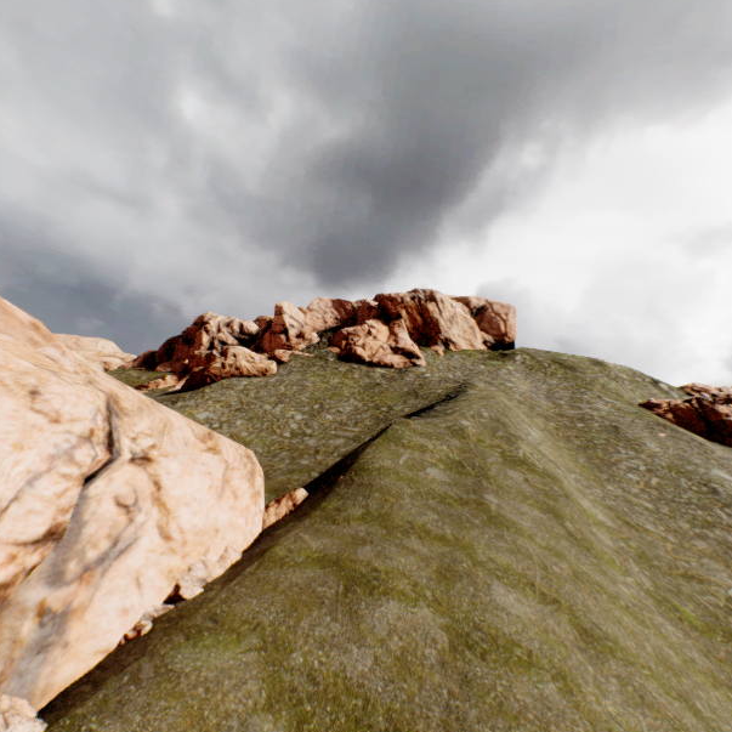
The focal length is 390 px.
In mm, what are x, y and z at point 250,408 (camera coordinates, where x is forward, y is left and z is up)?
(39033, 11656, -4314)

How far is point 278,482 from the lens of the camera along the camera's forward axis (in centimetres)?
2510

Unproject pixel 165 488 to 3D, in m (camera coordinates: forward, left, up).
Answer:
(12.23, 6.34, -3.88)

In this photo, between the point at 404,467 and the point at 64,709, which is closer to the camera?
the point at 64,709

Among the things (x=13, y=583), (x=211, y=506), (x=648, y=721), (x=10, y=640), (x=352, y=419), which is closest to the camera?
(x=13, y=583)

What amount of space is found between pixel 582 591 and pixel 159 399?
4002 cm

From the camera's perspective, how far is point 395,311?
209ft

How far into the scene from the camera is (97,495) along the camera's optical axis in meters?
10.3

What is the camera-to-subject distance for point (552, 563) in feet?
45.9

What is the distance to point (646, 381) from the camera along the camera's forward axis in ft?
206

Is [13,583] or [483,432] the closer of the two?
[13,583]

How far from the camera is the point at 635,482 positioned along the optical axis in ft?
88.3

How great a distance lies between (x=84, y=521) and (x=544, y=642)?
40.0 feet

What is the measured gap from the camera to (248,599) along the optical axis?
1046 centimetres

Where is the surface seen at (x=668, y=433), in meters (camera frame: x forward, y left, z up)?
(37.42, -28.75, -6.50)

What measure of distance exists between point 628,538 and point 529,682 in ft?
45.4

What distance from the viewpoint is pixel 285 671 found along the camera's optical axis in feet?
28.0

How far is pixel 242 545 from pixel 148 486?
5.15 m

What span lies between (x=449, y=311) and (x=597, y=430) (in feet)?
113

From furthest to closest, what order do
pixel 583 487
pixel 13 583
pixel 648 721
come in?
pixel 583 487 → pixel 648 721 → pixel 13 583

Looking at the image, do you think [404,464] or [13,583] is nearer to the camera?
[13,583]

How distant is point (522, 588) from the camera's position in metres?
12.2

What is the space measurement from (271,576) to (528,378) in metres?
49.6
